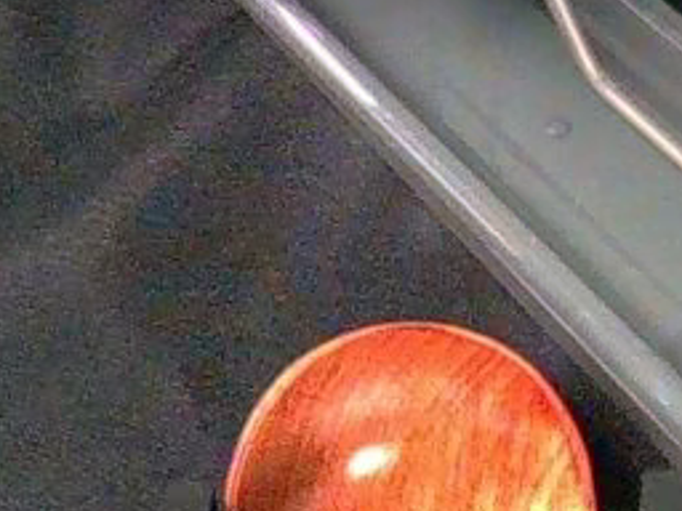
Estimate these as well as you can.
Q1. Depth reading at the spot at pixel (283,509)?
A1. 16.2 cm

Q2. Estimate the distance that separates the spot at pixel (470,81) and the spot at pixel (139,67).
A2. 7.3 cm

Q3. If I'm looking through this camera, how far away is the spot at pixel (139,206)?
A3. 21.7 cm

